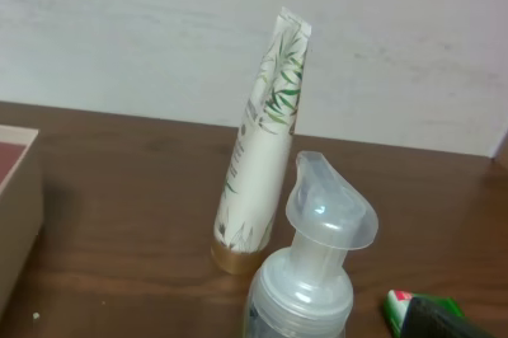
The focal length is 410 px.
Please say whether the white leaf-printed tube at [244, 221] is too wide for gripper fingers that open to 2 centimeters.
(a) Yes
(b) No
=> a
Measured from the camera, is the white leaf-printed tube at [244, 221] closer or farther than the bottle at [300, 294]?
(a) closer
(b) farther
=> b
